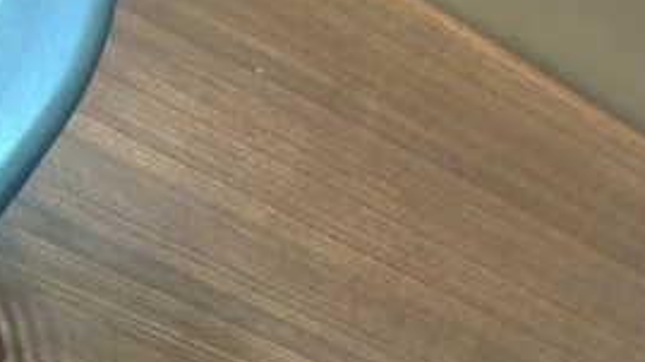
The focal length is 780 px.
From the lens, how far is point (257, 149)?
0.436m

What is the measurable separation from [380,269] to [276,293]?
0.061m

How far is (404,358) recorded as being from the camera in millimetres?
410

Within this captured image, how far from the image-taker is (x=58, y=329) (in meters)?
0.365

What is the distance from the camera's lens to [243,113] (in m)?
0.442

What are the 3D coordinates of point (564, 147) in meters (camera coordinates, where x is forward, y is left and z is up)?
(0.497, -0.151, 0.020)

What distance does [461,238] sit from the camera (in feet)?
1.477

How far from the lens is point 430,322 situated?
42.3cm

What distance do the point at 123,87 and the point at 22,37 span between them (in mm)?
321

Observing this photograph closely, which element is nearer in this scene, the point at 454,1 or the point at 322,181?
the point at 322,181

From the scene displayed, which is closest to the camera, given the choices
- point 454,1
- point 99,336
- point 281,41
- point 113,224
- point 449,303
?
point 99,336

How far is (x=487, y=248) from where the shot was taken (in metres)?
0.453

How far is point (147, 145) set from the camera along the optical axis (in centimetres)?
41.8

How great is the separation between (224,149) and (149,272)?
0.082 meters

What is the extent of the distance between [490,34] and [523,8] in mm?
33

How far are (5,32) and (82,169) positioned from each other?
0.299 metres

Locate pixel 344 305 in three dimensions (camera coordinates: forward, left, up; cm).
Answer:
(41.3, -1.1, -6.7)

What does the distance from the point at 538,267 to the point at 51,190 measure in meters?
0.275

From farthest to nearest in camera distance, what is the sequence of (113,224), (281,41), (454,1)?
(454,1) > (281,41) > (113,224)

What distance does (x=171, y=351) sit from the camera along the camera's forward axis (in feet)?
1.237

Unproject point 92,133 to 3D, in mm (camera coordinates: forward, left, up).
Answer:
(412, 122, 25)

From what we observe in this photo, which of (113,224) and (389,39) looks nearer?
(113,224)

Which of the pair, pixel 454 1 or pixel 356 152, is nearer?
pixel 356 152
